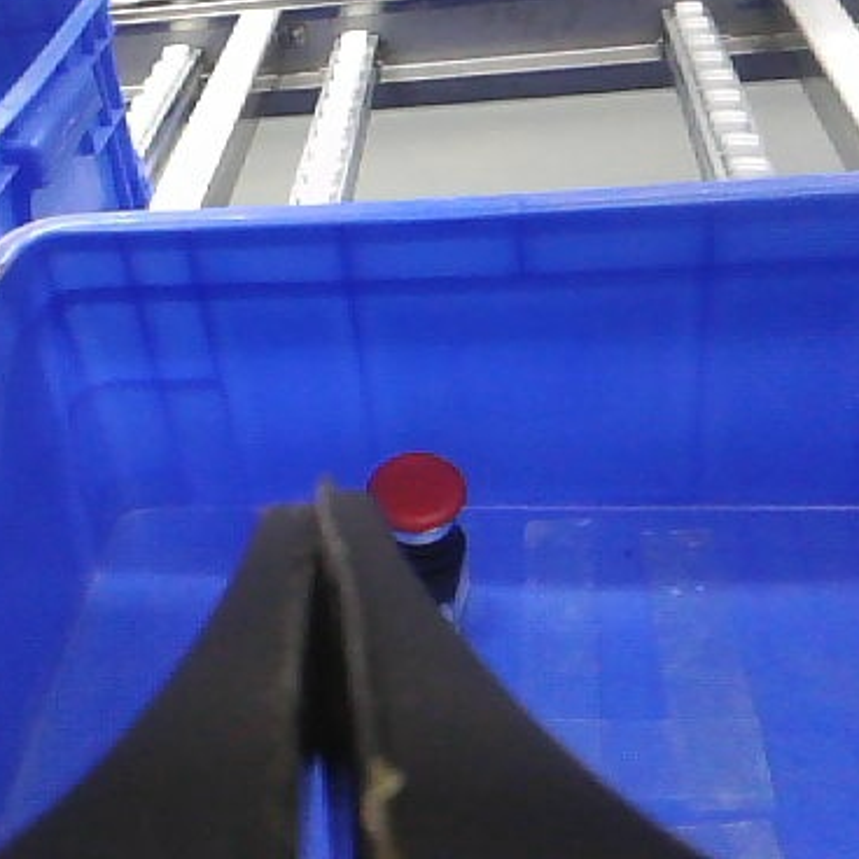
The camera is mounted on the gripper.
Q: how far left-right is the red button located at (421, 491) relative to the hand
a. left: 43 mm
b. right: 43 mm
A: b. right: 43 mm
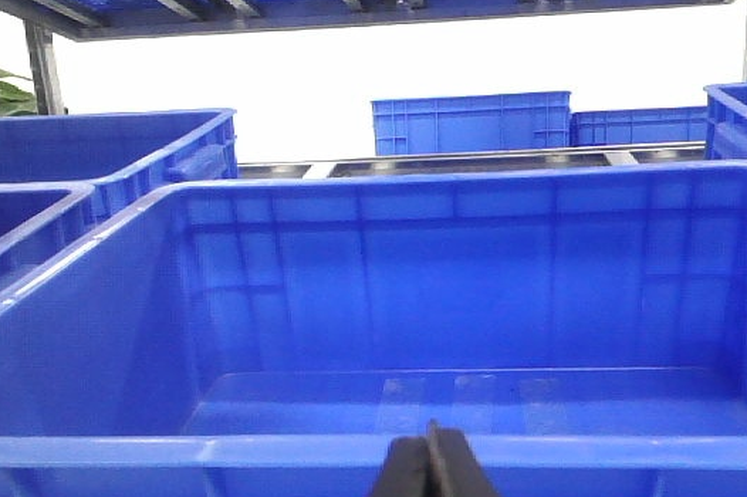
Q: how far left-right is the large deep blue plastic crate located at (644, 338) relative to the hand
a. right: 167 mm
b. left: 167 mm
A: a. right: 167 mm
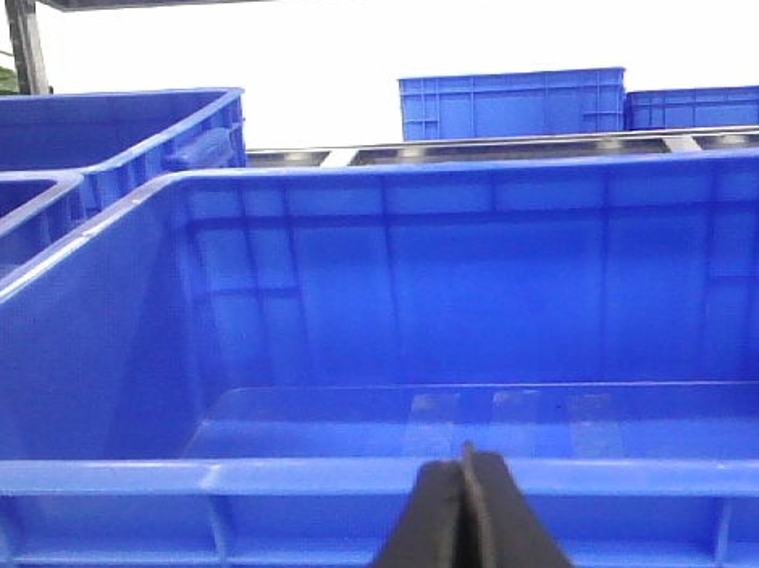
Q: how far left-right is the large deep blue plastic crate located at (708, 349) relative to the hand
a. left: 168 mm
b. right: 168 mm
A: b. right: 168 mm
